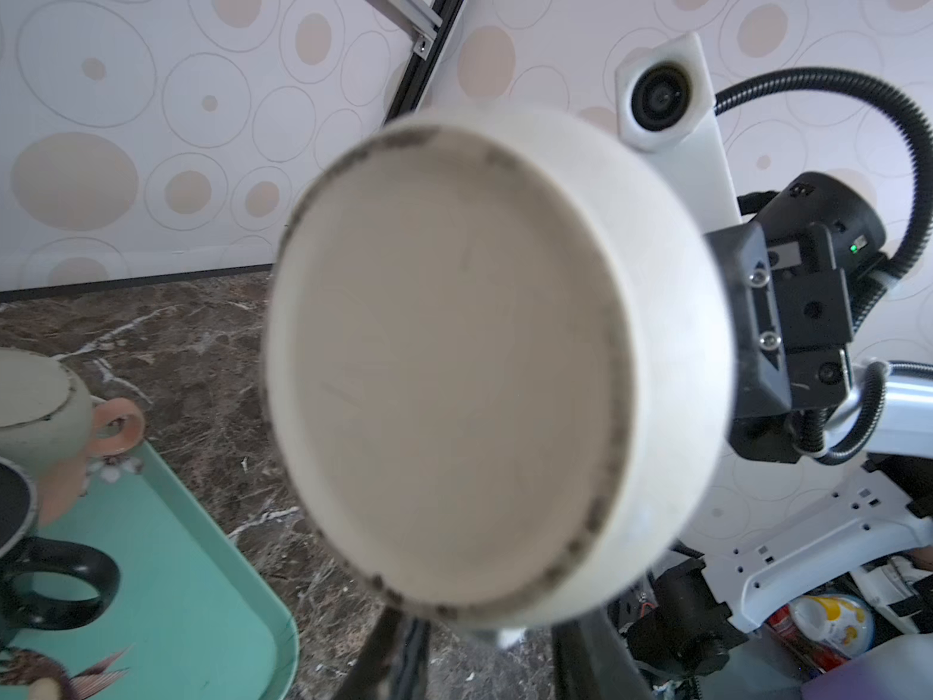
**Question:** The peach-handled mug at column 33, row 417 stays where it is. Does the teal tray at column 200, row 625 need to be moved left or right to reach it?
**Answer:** Left

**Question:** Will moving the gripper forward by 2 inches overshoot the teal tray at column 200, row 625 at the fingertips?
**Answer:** Nope

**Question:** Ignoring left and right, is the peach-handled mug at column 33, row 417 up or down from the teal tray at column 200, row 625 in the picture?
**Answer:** Up

